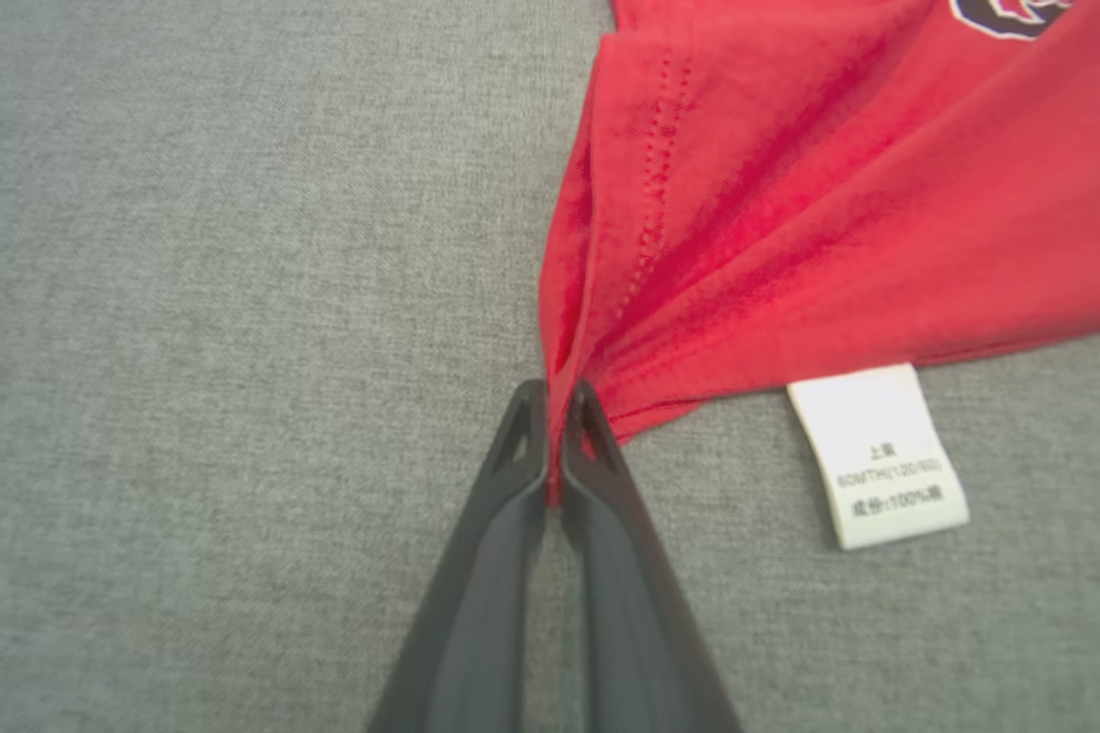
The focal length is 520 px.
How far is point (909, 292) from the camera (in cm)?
11.2
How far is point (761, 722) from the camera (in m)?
0.086
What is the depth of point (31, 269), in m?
0.112
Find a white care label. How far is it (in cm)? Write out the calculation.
Position in the image: (878, 457)
Edge pixels: (852, 374), (907, 537)
Apparent size = √((907 - 852)² + (537 - 374)²) = 172 px
Real size ≈ 3.2 cm
Depth = focal length · real size / apparent size = 520 · 3.2 / 172 = 9.7 cm
